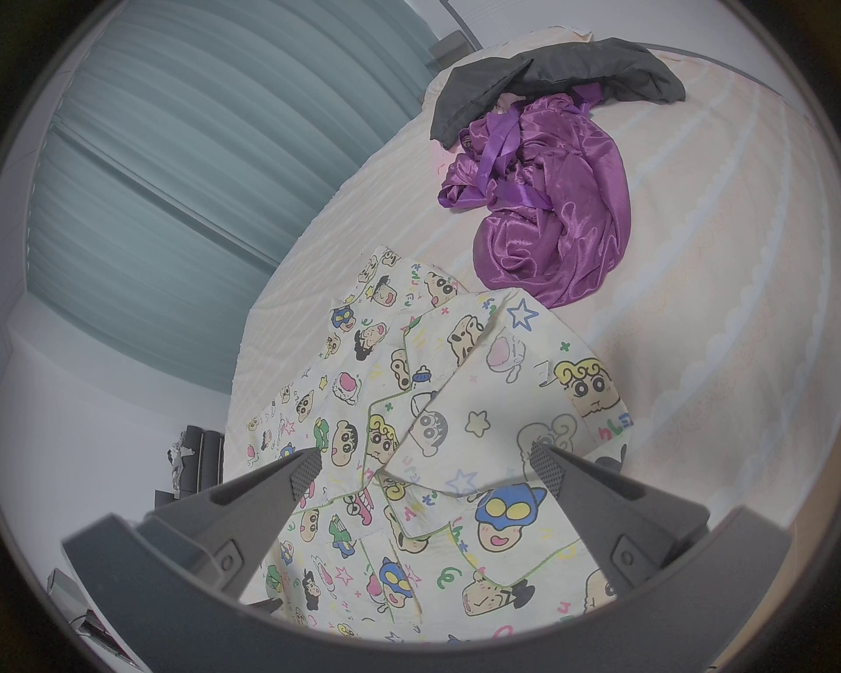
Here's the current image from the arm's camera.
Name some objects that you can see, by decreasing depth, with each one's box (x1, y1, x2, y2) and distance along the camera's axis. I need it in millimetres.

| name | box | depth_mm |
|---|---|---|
| white cartoon print pajamas | [239, 247, 633, 642] | 205 |
| purple satin garment | [439, 84, 631, 308] | 174 |

